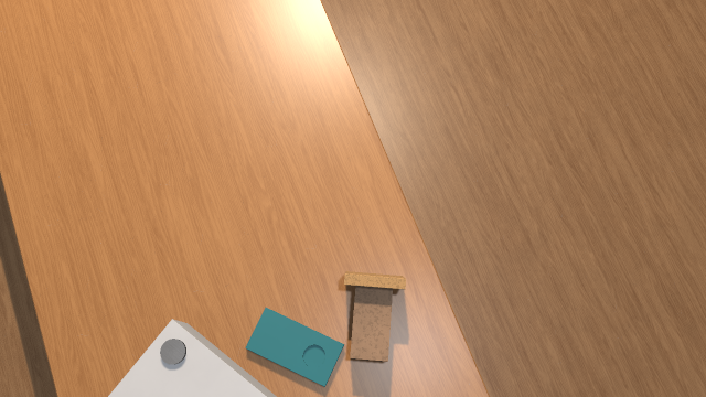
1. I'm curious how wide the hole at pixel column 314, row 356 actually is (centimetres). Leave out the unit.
3
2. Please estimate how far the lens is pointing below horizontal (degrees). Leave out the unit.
75
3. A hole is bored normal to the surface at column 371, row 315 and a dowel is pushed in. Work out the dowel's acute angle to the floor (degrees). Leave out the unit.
90
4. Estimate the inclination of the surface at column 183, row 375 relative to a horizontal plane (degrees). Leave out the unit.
0
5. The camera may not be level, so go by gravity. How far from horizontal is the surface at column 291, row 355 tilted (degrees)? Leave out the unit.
0
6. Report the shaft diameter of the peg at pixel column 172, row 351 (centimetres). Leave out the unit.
3
